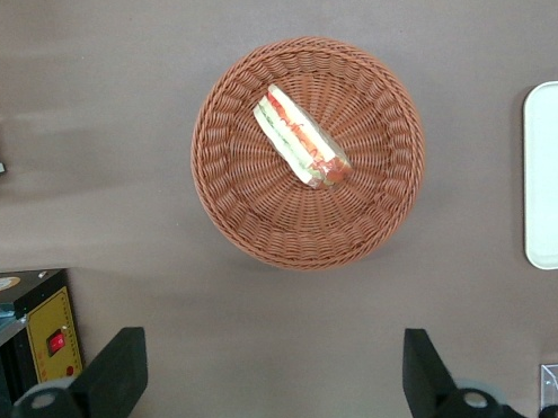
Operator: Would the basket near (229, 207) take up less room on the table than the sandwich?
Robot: No
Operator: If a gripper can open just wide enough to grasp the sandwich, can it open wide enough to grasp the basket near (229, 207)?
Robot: No
